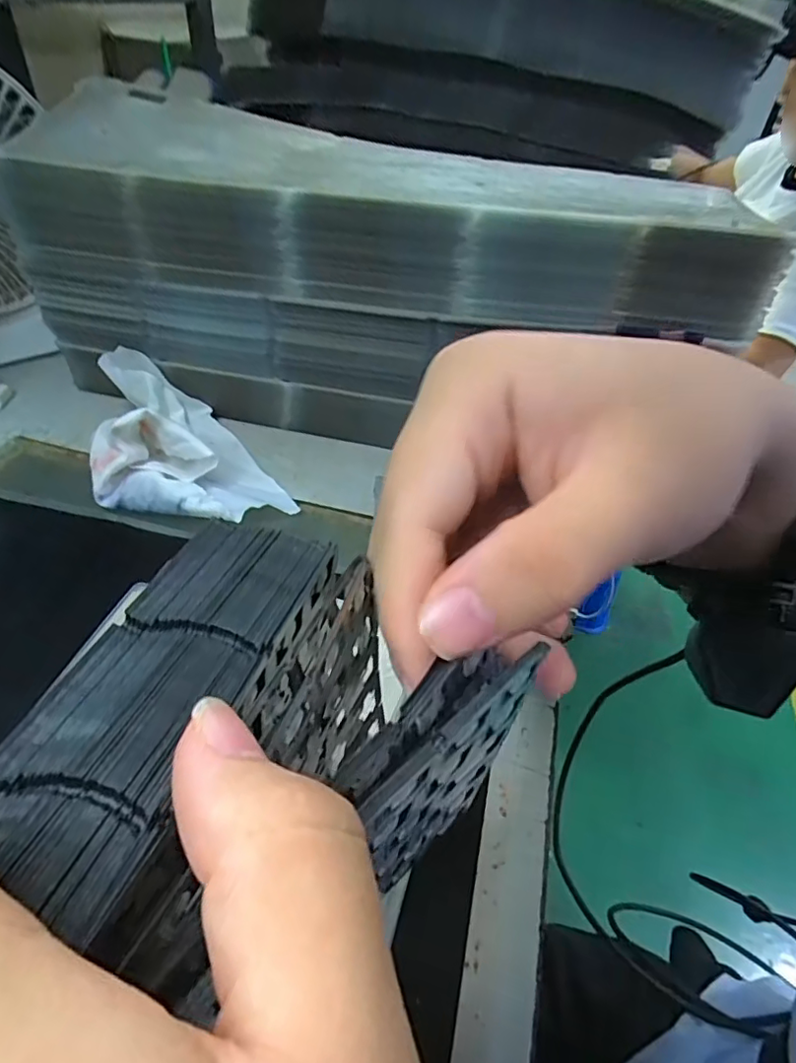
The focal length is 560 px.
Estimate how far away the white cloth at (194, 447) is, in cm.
35.7
